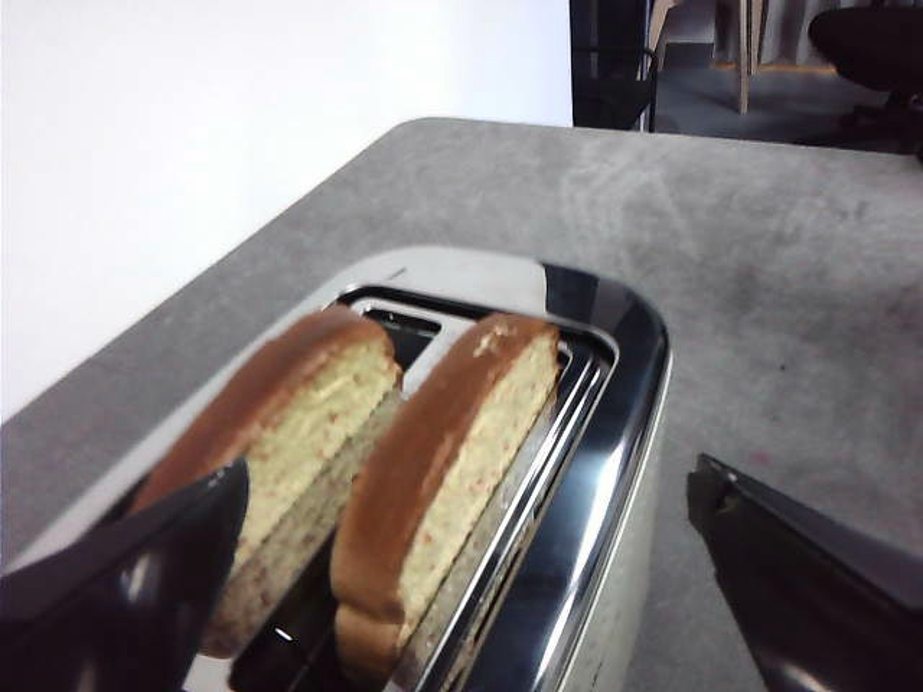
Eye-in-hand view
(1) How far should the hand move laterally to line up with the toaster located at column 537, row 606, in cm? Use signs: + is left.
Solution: -1.6
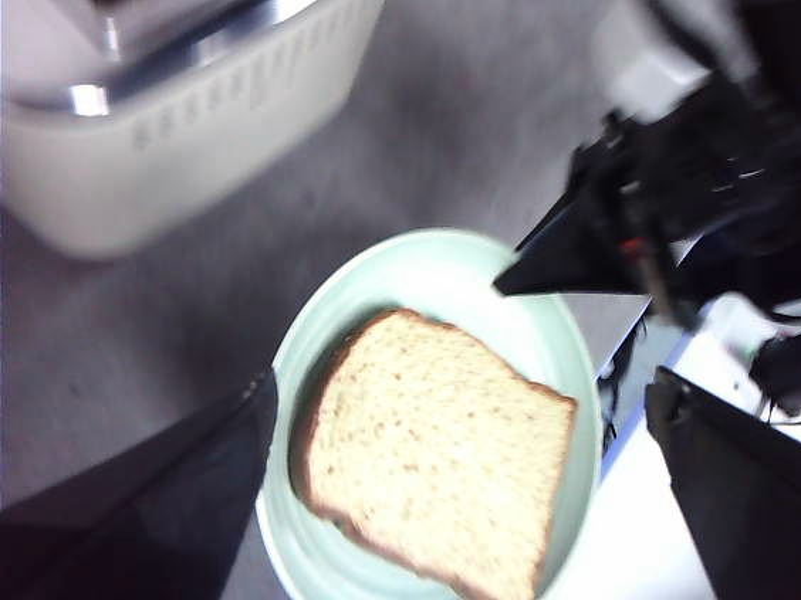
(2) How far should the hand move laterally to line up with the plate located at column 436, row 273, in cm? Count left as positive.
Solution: 1.5
